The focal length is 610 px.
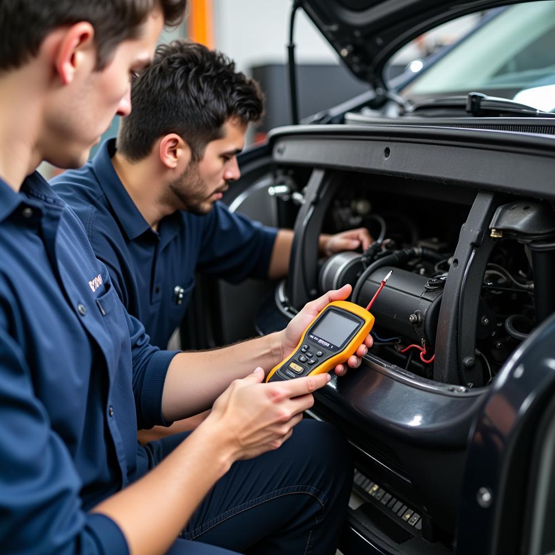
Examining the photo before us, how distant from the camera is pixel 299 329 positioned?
1066 mm

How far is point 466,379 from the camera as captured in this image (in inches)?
36.3

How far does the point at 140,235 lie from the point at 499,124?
30.2 inches

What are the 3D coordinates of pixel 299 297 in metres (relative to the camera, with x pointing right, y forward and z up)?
(0.05, 1.36, -0.04)

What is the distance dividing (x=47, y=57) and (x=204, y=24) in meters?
4.05

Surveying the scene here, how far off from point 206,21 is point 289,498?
4080 millimetres

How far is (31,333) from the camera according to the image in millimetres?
699

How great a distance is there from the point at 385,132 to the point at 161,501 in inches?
28.3

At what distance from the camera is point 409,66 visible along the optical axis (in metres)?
1.97

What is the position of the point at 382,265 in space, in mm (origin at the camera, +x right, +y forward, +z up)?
(201, 1172, 24)

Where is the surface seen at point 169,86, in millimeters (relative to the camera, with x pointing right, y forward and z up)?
(-236, 1334, 417)

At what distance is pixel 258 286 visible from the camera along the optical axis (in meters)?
1.72

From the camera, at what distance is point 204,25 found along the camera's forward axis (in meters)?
4.41

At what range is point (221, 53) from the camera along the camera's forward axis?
143 centimetres

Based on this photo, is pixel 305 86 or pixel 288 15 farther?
pixel 288 15

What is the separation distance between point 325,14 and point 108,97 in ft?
3.27

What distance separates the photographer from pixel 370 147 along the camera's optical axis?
1141 millimetres

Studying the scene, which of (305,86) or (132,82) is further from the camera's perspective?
(305,86)

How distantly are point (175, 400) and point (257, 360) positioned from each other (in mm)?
157

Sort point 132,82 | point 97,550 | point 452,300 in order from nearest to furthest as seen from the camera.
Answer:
point 97,550 < point 452,300 < point 132,82

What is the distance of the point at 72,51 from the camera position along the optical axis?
0.69 metres

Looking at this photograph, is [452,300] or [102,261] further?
[102,261]

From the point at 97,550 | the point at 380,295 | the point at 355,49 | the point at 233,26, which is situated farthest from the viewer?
the point at 233,26
